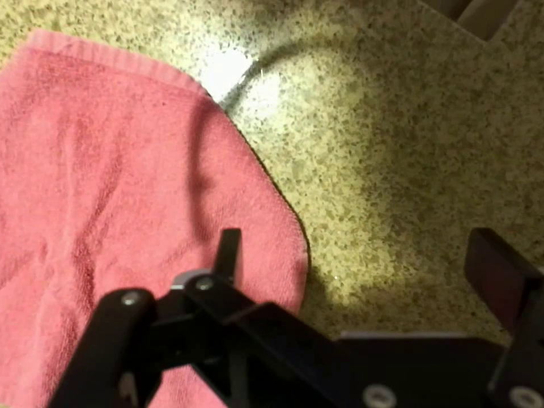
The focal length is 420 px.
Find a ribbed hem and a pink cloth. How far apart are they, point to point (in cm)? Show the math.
Ribbed hem: at (56, 43), depth ≈ 26.8 cm
Pink cloth: at (99, 173), depth ≈ 28.6 cm
Difference in the image plane ≈ 8.5 cm
Depth difference = 28.6 − 26.8 = 1.8 cm
Distance = √(difference in the image plane² + depth difference²) = √(8.5² + 1.8²) = 8.7 cm
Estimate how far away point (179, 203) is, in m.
0.283
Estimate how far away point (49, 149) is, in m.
0.288
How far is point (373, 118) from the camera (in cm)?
27.2
